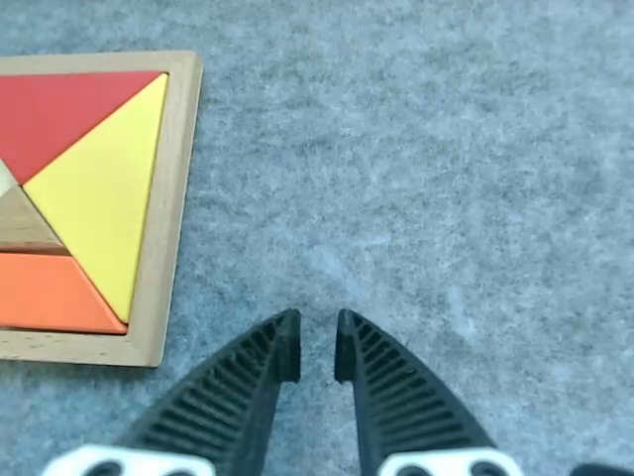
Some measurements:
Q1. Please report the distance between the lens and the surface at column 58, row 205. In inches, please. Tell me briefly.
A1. 6.4 in, roughly.

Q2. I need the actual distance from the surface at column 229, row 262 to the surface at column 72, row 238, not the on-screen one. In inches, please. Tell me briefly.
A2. Approximately 2.2 in.

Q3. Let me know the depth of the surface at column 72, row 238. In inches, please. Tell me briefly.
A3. Somewhere near 6.2 in.

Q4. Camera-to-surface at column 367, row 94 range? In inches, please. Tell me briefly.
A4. 6.8 in.

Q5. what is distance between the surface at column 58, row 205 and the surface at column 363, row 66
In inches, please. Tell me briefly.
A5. Close to 4.9 in.

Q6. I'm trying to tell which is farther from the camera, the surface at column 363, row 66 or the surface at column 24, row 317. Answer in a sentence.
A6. The surface at column 363, row 66 is deeper.

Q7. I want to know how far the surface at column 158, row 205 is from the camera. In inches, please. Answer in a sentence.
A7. It's about 6.3 in away.

